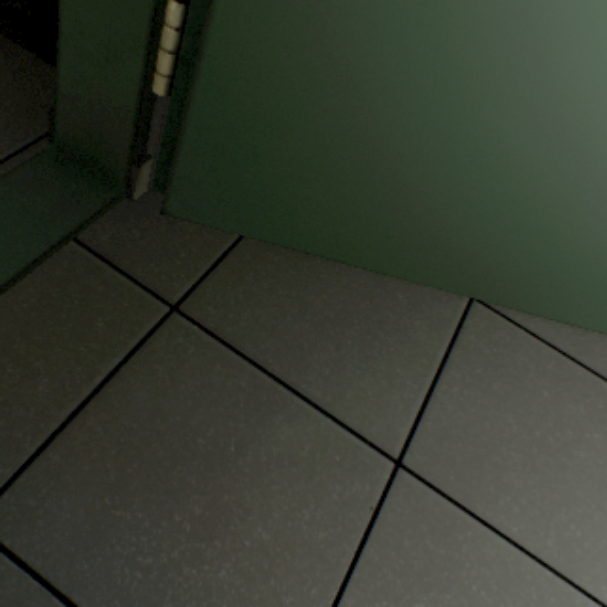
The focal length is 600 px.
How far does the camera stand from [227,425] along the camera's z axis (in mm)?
1048

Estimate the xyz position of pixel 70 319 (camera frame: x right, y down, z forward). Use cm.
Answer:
(-43, 3, 105)

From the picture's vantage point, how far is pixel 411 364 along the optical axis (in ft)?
4.18

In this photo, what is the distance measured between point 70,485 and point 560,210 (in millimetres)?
994

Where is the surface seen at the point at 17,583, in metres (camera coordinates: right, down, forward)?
(-0.39, 0.38, 0.80)

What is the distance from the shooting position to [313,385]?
116 cm

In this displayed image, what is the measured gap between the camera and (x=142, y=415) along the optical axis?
100cm

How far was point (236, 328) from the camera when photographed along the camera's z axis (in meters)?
1.17

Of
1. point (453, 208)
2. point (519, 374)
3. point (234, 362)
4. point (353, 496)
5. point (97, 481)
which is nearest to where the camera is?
point (97, 481)

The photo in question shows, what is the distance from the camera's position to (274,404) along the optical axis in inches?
43.5

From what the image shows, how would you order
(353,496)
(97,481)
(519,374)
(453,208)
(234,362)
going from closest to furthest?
(97,481)
(353,496)
(234,362)
(453,208)
(519,374)

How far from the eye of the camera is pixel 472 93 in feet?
3.30

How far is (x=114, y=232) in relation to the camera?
3.95 feet

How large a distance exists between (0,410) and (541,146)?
3.29ft

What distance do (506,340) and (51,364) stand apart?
969 mm

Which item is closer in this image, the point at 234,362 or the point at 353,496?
the point at 353,496

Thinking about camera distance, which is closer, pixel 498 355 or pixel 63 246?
pixel 63 246

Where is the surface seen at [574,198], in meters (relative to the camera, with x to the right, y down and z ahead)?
(0.49, -0.19, 1.17)

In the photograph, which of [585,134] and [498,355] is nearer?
[585,134]

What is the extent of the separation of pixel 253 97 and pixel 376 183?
0.29m

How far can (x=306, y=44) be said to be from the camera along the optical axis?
939mm

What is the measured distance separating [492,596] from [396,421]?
31cm

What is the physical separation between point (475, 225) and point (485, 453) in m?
0.44
